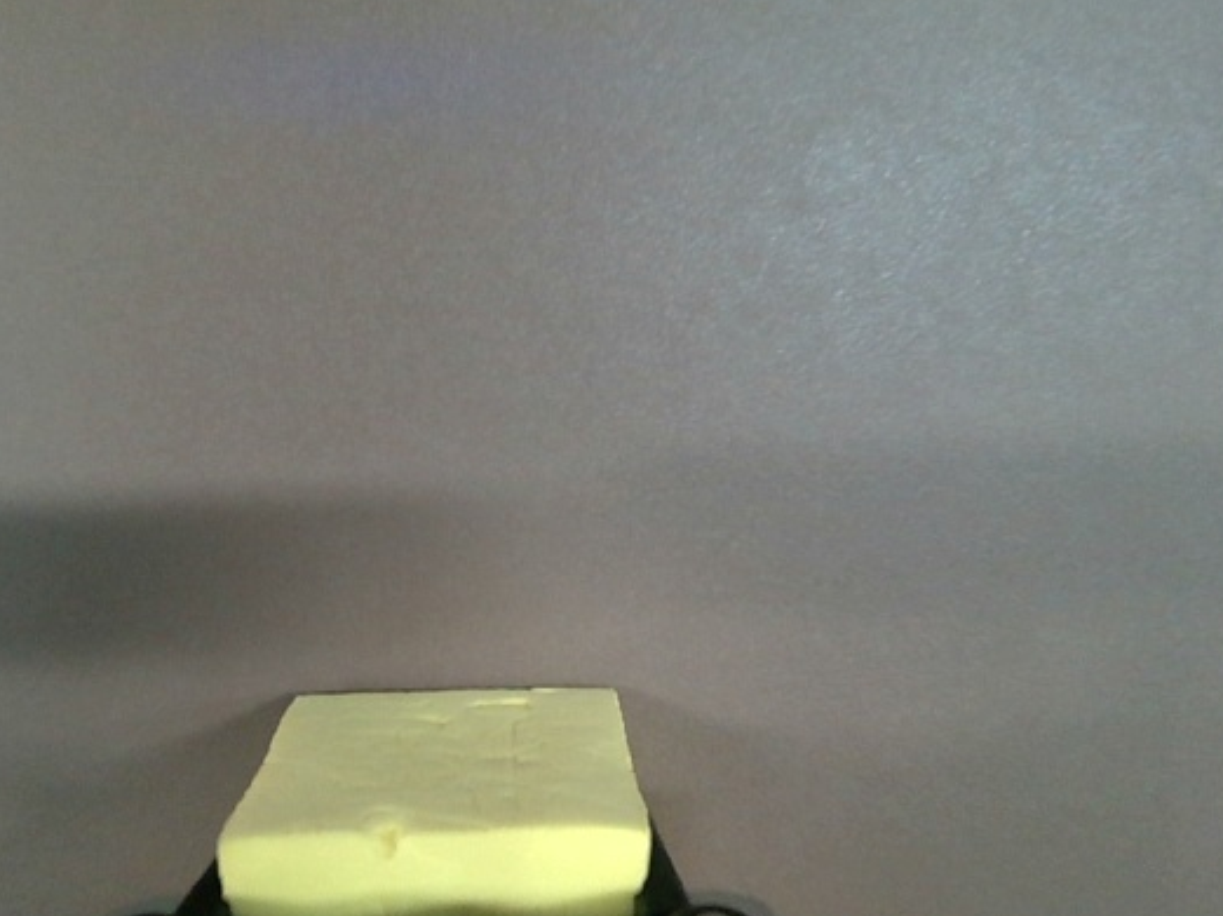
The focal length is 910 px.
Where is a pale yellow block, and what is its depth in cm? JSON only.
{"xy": [435, 853], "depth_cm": 11.8}
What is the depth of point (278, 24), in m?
0.164
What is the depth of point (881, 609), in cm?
17.6
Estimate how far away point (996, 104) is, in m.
0.164
